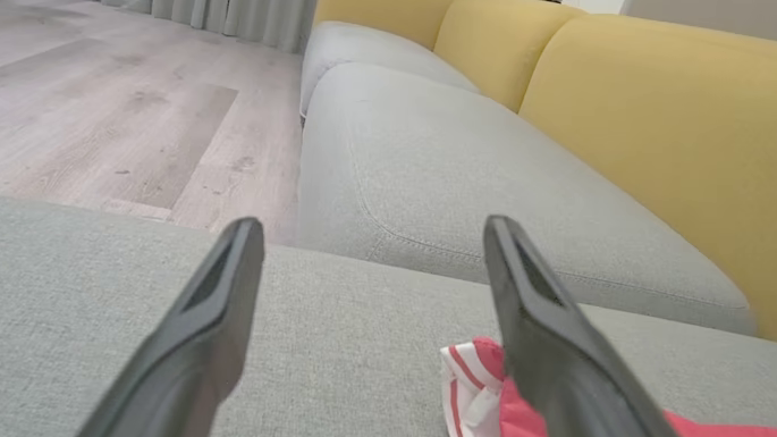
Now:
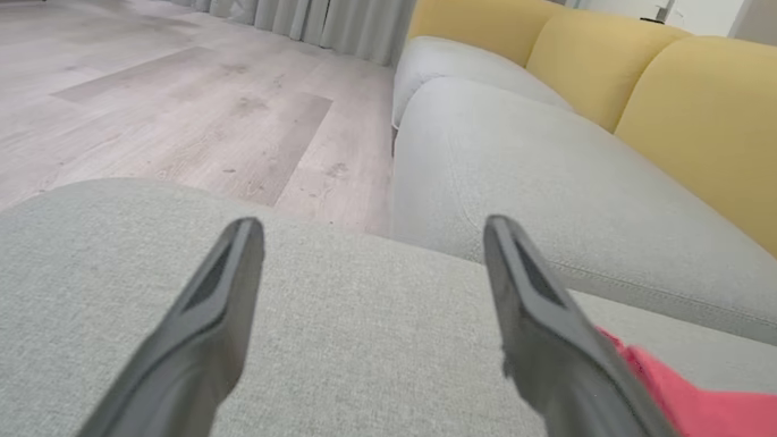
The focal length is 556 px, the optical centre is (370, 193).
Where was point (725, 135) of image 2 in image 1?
[621, 110]
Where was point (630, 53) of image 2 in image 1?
[530, 33]
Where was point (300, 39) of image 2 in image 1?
[201, 27]
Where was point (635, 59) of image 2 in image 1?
[535, 39]
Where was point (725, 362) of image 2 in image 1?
[629, 350]
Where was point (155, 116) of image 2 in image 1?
[37, 116]
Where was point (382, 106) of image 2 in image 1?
[291, 94]
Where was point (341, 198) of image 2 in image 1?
[248, 193]
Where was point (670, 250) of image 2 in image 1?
[574, 230]
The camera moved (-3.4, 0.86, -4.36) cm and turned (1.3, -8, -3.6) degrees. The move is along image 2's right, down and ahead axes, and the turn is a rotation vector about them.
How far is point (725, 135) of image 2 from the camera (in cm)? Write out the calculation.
In image 1: (621, 110)
Lens distortion: small
Without the rotation = (621, 110) rotated by (-1.3, 8, 3.6) degrees = (725, 137)
Shift in y = 137 − 135 = 2 px, too small to triangulate
Depth ≈ 113.2 cm
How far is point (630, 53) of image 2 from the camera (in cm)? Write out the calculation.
In image 1: (530, 33)
Lens distortion: small
Without the rotation = (530, 33) rotated by (-1.3, 8, 3.6) degrees = (627, 52)
Shift in x = 627 − 630 = -3 px, too small to triangulate
Depth ≈ 167.6 cm
